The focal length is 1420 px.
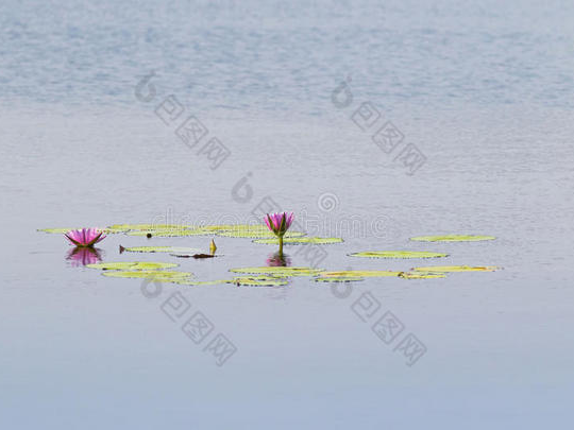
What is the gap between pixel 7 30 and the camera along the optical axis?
57354mm

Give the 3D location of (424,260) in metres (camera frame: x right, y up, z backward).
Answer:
(1.35, -0.45, -13.92)

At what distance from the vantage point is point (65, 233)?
1539cm

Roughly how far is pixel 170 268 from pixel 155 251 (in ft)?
3.02

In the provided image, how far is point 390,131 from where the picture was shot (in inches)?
1057

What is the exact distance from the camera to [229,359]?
1047cm

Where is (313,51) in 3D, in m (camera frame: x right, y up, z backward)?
(0.87, 5.44, -47.10)

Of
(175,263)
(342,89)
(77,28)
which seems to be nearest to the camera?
(175,263)

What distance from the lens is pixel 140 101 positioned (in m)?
32.6

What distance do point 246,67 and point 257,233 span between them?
2644 cm

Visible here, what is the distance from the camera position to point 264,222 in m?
16.3

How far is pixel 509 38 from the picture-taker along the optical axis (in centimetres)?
5335

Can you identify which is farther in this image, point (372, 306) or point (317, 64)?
point (317, 64)

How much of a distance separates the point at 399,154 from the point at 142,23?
131 ft

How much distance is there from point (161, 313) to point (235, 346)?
1.29 metres

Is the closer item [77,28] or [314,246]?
[314,246]

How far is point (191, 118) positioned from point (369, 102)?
5.25 m

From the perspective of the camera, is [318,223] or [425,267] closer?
[425,267]

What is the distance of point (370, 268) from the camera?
13.5m

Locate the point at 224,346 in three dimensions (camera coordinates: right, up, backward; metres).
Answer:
(-0.47, -1.01, -10.81)

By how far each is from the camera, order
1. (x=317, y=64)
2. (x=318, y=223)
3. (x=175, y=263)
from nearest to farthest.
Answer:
(x=175, y=263) → (x=318, y=223) → (x=317, y=64)

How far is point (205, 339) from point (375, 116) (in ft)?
62.4

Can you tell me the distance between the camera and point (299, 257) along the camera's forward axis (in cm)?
1414
